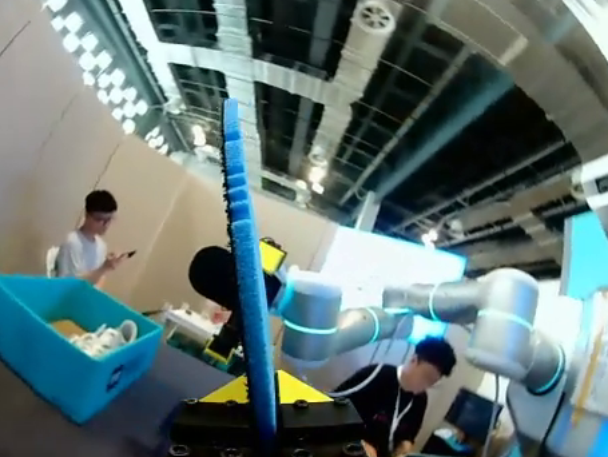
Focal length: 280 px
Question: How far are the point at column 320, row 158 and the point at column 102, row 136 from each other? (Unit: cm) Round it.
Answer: About 519 centimeters, straight-line.

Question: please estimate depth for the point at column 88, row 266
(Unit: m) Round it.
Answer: Somewhere near 1.34 meters.

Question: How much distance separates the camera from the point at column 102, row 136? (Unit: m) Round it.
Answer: I'd say 1.77 meters.

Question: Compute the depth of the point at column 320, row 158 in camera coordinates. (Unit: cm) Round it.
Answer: 650 centimeters, roughly.

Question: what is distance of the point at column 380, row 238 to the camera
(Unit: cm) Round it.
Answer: Around 208 centimeters.

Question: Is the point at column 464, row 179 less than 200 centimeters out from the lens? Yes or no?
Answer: No

